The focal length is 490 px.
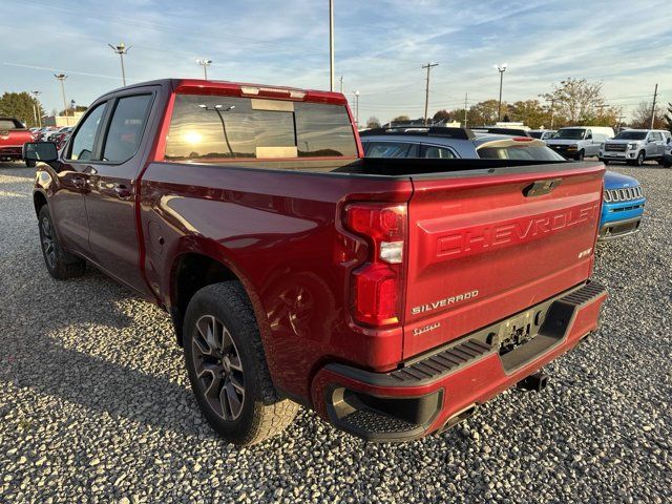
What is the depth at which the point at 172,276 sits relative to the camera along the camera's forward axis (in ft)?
9.95

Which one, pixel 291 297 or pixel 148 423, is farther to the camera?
pixel 148 423

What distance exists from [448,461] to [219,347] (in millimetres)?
1367

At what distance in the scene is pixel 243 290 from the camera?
2.50 m

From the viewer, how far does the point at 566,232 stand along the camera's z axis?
2.65 m

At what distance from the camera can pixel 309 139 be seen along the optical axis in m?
4.06

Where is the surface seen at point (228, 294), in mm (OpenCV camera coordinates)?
(-545, 215, 2492)

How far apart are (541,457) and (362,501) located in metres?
1.03

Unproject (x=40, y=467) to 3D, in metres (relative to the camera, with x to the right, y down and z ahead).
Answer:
(-1.52, 1.11, 2.54)

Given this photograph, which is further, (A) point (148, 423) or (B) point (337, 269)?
(A) point (148, 423)

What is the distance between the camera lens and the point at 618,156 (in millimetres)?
25188

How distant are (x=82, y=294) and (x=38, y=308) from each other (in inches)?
17.4

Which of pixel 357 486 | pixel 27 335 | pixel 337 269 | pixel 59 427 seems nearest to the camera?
pixel 337 269

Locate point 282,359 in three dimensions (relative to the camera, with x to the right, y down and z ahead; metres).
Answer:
(-0.24, 0.48, 2.22)

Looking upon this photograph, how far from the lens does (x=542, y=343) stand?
260 centimetres

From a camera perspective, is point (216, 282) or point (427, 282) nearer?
point (427, 282)

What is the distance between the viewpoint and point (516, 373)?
7.57 feet

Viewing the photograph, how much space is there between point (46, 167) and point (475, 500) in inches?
200

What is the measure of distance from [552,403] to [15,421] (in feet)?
10.9

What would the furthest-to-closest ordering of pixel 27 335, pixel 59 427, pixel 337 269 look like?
pixel 27 335
pixel 59 427
pixel 337 269

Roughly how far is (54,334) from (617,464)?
4.19 meters

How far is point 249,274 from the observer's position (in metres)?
2.30

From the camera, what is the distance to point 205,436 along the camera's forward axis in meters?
2.81
